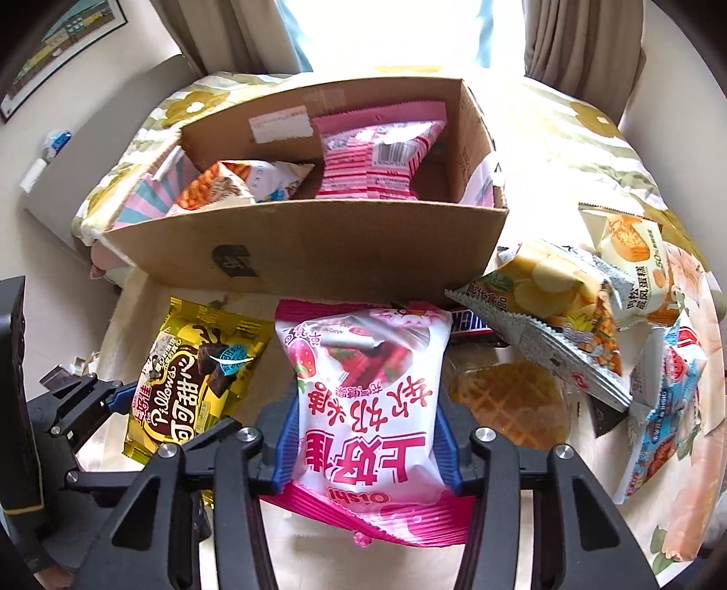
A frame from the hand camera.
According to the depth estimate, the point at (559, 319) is 0.115 m from the camera.
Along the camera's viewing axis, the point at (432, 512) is 0.080 m out.
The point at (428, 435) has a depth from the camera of 0.088 m.
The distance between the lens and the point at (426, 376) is 0.101 m.
